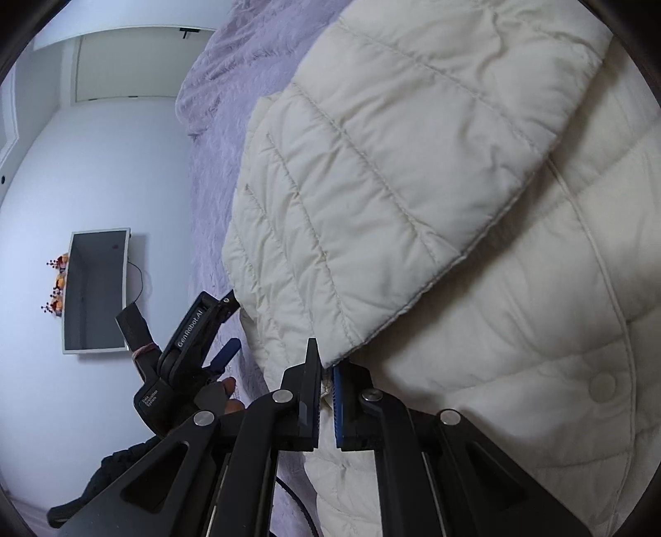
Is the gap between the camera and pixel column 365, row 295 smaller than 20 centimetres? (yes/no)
yes

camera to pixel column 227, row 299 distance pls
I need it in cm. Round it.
around 23 centimetres

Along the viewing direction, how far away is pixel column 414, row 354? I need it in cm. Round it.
around 10 centimetres

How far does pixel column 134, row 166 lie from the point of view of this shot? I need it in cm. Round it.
around 143 centimetres

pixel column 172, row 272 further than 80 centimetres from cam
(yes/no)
yes

